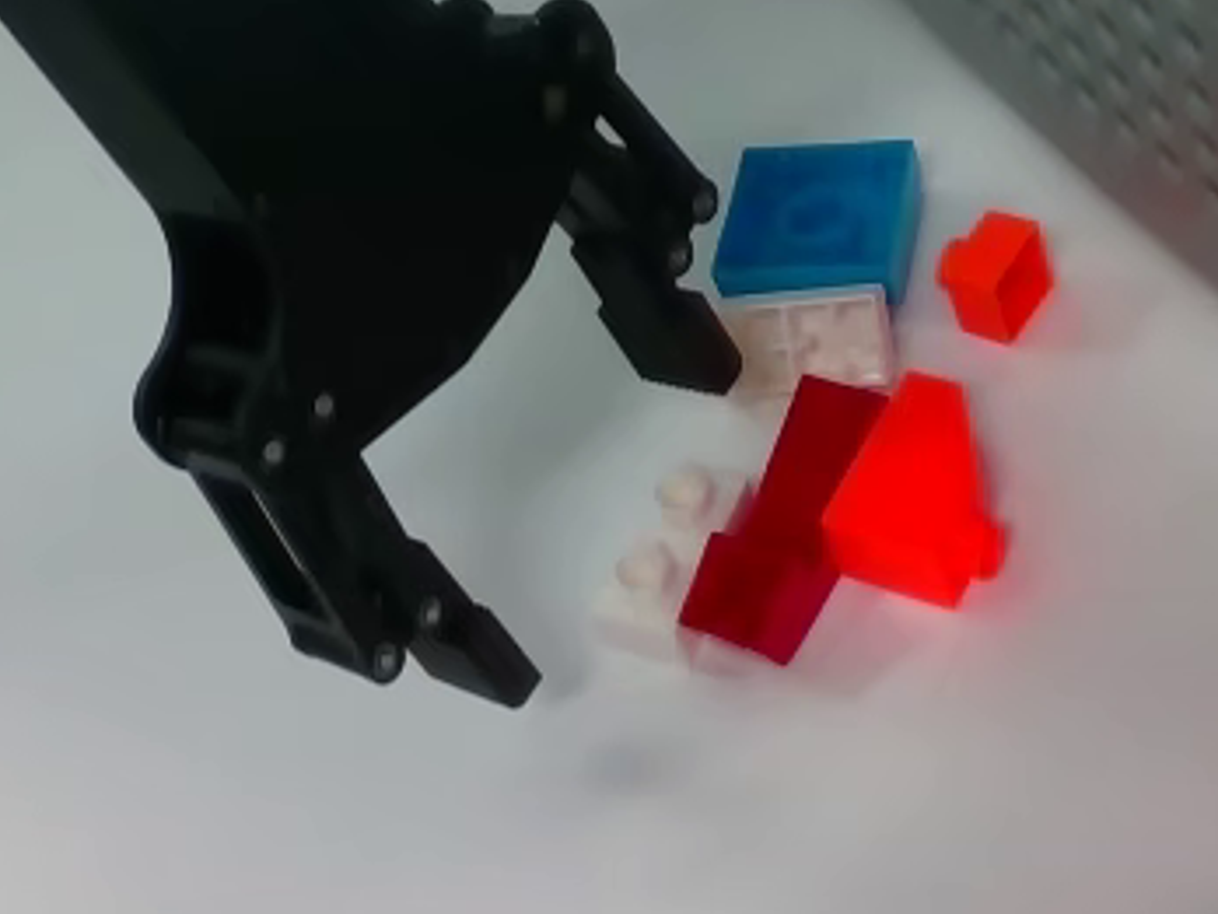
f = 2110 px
Of the two sideways gaps around the bright red block seen at (992, 274), is the gap to the left border the larger one?
Answer: yes
Would the bright red block seen at (992, 274) be cut away before the middle if you cropped the photo bit by bit from its right side?
Answer: yes
